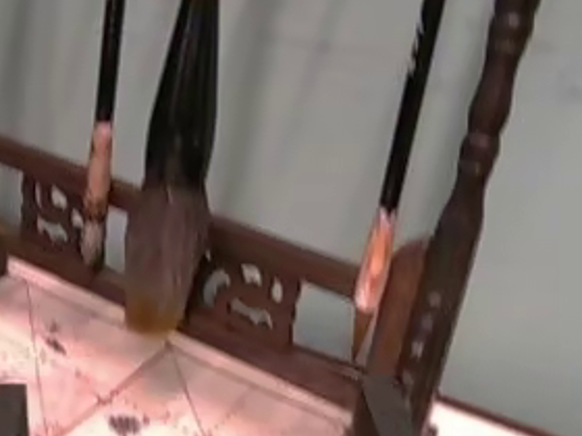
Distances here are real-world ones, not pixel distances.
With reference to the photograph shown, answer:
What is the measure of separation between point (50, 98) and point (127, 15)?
0.078m

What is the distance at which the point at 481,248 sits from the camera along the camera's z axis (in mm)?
418

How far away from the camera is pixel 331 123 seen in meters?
0.425

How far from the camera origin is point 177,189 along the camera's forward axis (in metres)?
0.306

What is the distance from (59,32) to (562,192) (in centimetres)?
28.6

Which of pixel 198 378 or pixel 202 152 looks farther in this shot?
pixel 198 378

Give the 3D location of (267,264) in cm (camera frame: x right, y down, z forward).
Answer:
(-1.0, 1.8, 33.2)

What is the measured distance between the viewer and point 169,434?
1.230 ft

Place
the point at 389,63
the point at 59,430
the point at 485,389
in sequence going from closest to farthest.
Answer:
the point at 59,430, the point at 389,63, the point at 485,389

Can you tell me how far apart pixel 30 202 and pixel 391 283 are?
0.179 meters

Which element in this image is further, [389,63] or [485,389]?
[485,389]

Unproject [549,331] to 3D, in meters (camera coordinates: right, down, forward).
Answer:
(0.120, 0.053, 0.418)

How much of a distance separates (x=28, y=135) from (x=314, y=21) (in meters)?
0.204

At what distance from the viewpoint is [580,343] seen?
0.414 metres

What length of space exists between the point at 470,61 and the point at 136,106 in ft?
0.607

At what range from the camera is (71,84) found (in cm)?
47.6

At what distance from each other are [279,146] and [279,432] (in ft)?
0.477

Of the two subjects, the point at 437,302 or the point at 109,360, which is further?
the point at 109,360

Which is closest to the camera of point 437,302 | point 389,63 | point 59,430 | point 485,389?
point 437,302

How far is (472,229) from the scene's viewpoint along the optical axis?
291 millimetres

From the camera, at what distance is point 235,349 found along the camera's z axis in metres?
0.346

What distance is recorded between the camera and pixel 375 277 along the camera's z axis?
0.300 meters

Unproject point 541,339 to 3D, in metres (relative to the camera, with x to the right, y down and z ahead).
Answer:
(0.117, 0.057, 0.421)
